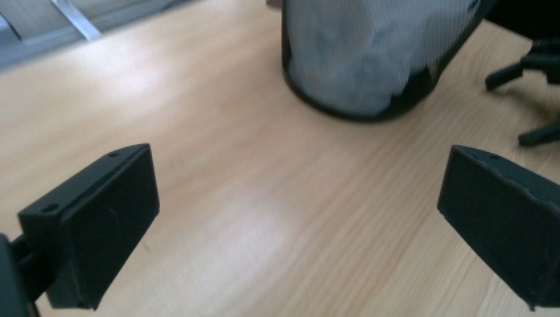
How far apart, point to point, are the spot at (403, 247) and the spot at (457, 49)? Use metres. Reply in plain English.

I'd say 0.206 metres.

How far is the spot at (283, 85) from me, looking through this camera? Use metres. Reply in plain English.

Looks like 0.354 metres.

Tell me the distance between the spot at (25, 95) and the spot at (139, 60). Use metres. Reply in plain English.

They're about 0.125 metres apart.

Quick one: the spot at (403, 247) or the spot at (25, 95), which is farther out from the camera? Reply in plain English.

The spot at (25, 95).

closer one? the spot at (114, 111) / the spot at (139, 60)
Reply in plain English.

The spot at (114, 111) is nearer.

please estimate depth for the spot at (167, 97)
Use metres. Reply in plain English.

About 0.327 metres.

